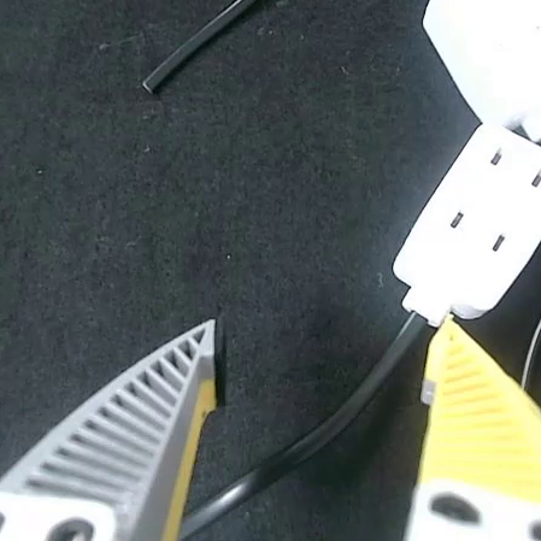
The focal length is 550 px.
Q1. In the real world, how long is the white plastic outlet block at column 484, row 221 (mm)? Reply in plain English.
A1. It's 56 millimetres long.

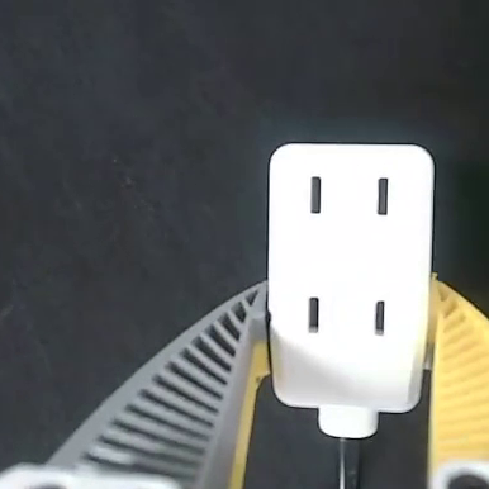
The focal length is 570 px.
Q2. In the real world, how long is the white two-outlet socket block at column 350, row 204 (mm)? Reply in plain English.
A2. It's 57 millimetres long.

